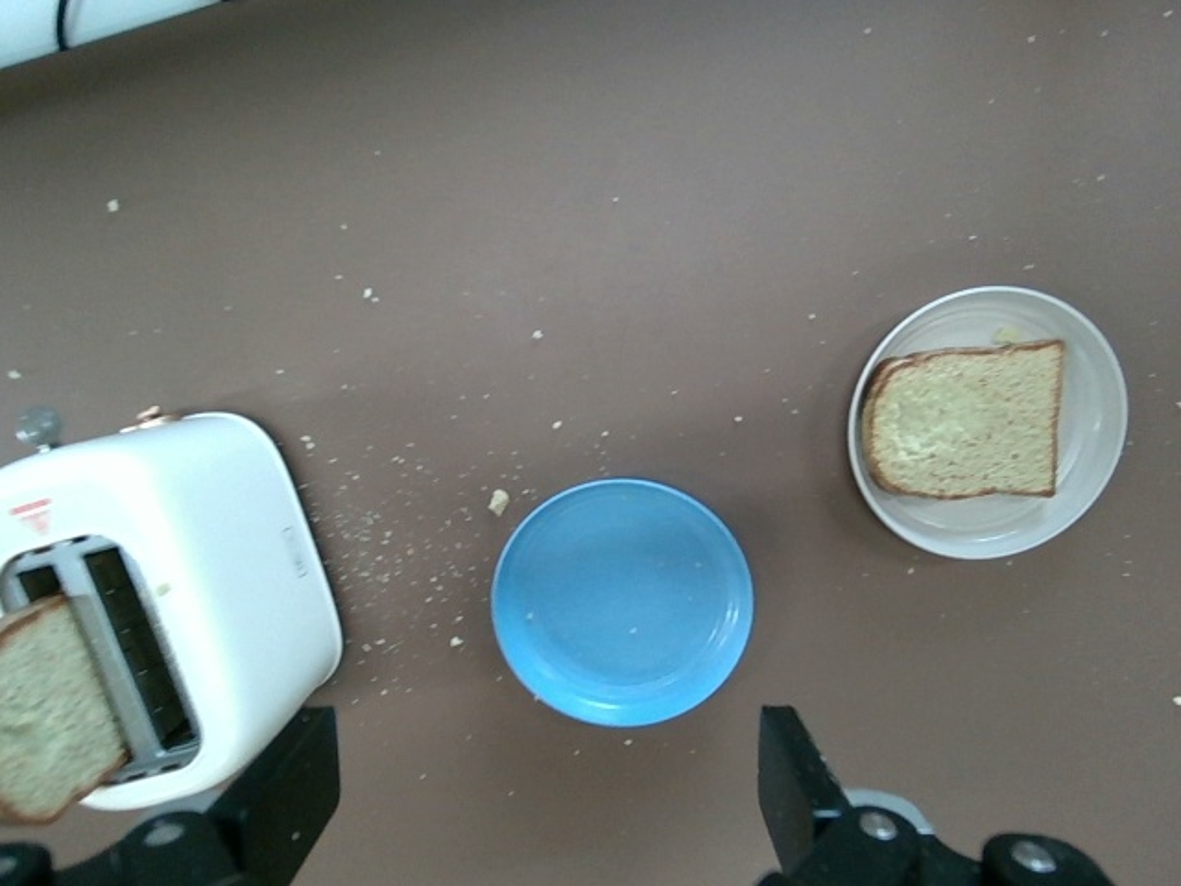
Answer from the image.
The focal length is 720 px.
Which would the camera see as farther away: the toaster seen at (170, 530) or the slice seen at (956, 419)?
slice
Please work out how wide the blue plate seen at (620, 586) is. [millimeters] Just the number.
198
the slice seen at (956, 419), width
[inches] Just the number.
5.6
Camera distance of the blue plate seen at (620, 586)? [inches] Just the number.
21.9
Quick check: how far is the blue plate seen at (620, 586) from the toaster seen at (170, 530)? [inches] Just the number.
12.2
